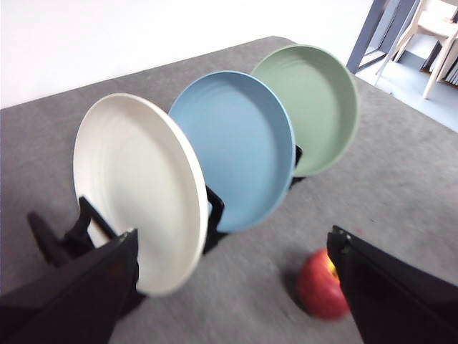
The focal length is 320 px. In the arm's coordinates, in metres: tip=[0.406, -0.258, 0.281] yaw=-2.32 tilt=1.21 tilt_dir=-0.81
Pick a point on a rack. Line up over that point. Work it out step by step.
Rack: pixel (49, 236)
Where the gripper would land: below the image
Error right in the image ≈ -0.158 m
Error up in the image ≈ 0.122 m
Image right, in the arm's axes = (cos(yaw), sin(yaw)) = (cos(-2.32), sin(-2.32)) = (-0.681, -0.732)
Image up, in the arm's axes = (-sin(yaw), cos(yaw)) = (0.732, -0.681)
Move = error right × image right + error up × image up = -0.158 × (-0.681, -0.732) + 0.122 × (0.732, -0.681) = (0.197, 0.033) m
Target = tip + move = (0.406, -0.258) + (0.197, 0.033) = (0.603, -0.225) m
Length of the move = √(0.197² + 0.033²) = 0.200 m
Lined up already (within 0.02 m)? 0.200 ≥ 0.02, so no
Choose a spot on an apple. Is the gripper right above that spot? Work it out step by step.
Apple: pixel (320, 287)
Where the gripper would land: below the image
Error right in the image ≈ 0.125 m
Error up in the image ≈ 0.102 m
Image right, in the arm's axes = (cos(yaw), sin(yaw)) = (cos(-2.32), sin(-2.32)) = (-0.681, -0.732)
Image up, in the arm's axes = (-sin(yaw), cos(yaw)) = (0.732, -0.681)
Move = error right × image right + error up × image up = 0.125 × (-0.681, -0.732) + 0.102 × (0.732, -0.681) = (-0.010, -0.161) m
Target = tip + move = (0.406, -0.258) + (-0.010, -0.161) = (0.396, -0.419) m
Length of the move = √((-0.010)² + (-0.161)²) = 0.161 m
Lined up (within 0.02 m)? 0.161 ≥ 0.02, so no
